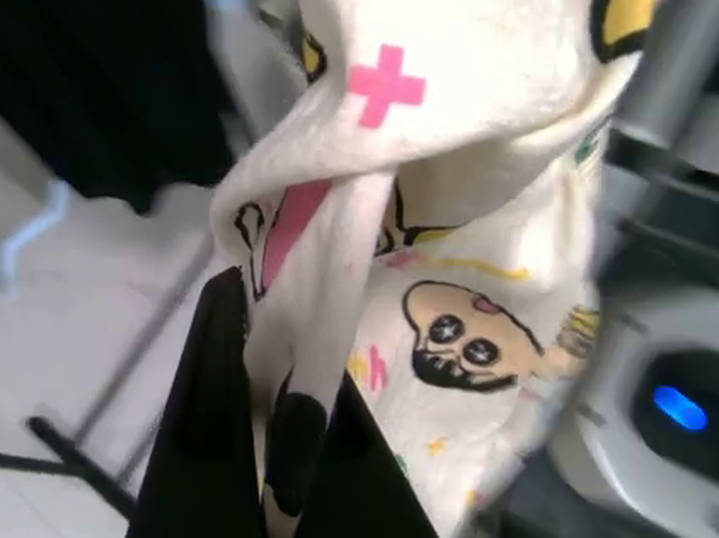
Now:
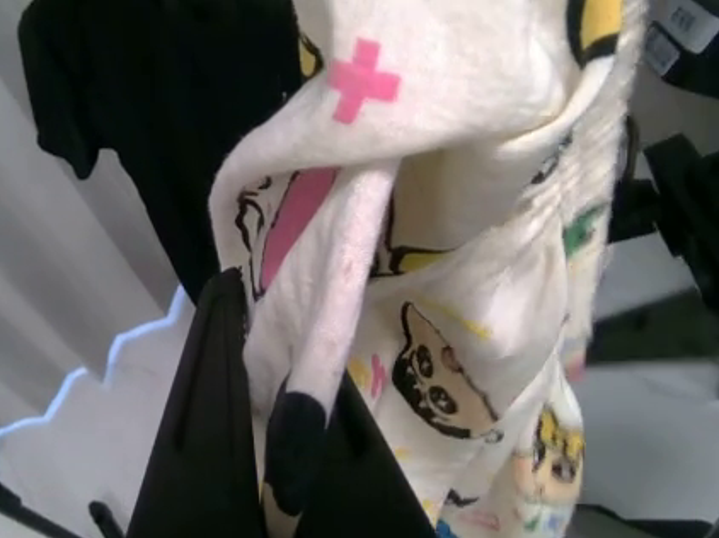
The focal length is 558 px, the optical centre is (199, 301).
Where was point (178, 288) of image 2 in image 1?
[55, 181]
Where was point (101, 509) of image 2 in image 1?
[42, 424]
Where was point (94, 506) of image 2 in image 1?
[34, 422]
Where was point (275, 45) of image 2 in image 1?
out of view
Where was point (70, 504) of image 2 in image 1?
[6, 424]
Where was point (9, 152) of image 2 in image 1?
out of view
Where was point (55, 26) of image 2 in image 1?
out of view
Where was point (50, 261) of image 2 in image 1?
out of view
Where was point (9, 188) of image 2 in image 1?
out of view
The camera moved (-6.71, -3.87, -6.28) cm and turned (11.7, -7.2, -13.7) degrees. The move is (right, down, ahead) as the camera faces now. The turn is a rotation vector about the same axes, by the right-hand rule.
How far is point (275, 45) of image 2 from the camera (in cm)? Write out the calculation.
In image 1: out of view, so can't triangulate
Depth ≈ 58.2 cm
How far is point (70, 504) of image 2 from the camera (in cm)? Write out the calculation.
In image 1: (6, 424)
Lens distortion: small
With the camera's turn undone = (6, 424) rotated by (-11.7, 7.2, 13.7) degrees = (35, 499)
Parallax in x = 35 - 70 = -35 px
Pixels from centre = 35 - 199 = -164 px
Depth = (focal length · move right - pixels from centre · move ahead) / parallax = (558 · (-6.71) - (-164) · (-6.28)) / (-35) = (-3744.18 - 1029.92) / (-35) = -4774.1 / (-35) = 136.4 cm
